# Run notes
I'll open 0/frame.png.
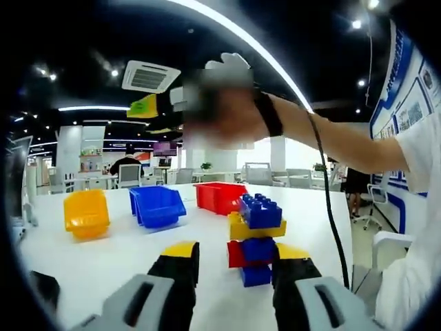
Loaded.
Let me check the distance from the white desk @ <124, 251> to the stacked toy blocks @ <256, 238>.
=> 8.5 in
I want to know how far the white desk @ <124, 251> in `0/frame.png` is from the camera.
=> 6.7 in
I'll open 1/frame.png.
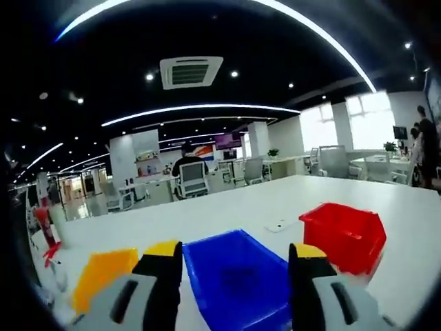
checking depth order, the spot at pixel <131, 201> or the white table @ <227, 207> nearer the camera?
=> the white table @ <227, 207>
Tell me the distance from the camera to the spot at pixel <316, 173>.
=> 148.7 in
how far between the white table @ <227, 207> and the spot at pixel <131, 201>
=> 93.1 in
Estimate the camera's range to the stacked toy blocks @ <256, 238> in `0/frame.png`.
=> 5.6 in
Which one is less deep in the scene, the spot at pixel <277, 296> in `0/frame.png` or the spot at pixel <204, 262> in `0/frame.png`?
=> the spot at pixel <277, 296> in `0/frame.png`
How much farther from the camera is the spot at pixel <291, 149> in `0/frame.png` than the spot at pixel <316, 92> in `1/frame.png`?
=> 57.0 in
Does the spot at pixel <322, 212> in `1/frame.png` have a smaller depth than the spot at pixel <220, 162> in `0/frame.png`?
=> yep
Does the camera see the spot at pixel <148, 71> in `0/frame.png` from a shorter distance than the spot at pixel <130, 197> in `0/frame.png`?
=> nope
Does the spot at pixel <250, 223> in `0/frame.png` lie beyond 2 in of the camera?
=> yep
